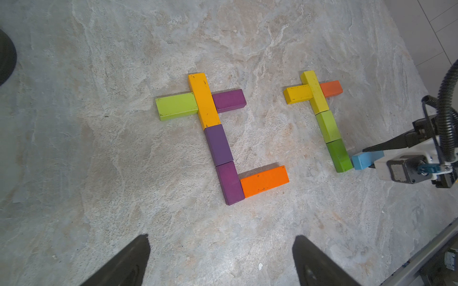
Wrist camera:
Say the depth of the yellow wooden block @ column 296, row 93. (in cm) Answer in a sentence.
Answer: In camera coordinates, the yellow wooden block @ column 296, row 93 has a depth of 31.8 cm.
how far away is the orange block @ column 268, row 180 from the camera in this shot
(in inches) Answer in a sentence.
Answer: The distance from the camera to the orange block @ column 268, row 180 is 10.3 in.
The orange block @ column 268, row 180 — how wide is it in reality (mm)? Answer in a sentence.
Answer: The true width of the orange block @ column 268, row 180 is 28 mm.
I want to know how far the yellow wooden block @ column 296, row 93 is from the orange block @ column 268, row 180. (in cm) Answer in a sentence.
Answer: A straight line from the yellow wooden block @ column 296, row 93 to the orange block @ column 268, row 180 would be 17.8 cm long.
